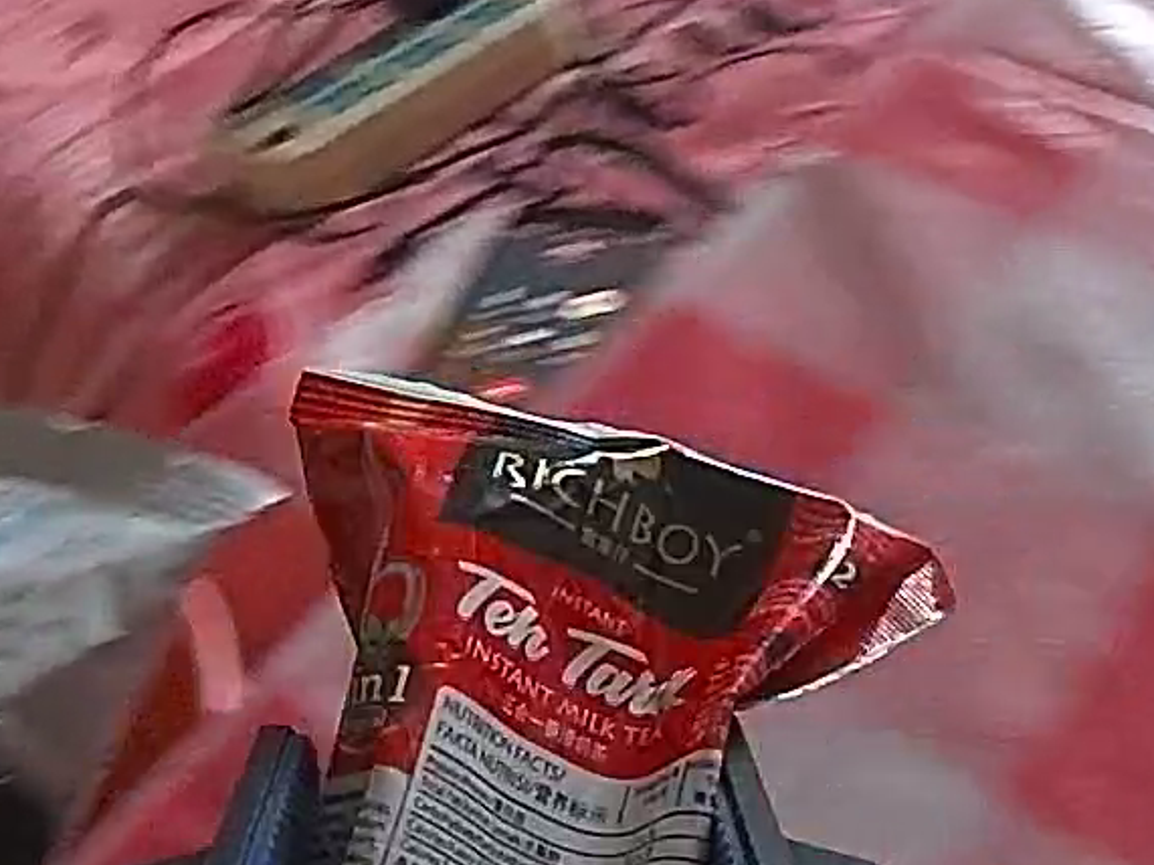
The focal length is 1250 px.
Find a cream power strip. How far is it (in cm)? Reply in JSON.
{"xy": [328, 134], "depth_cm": 50.8}
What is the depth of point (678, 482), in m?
0.123
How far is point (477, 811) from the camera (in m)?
0.106
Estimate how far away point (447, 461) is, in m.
0.124
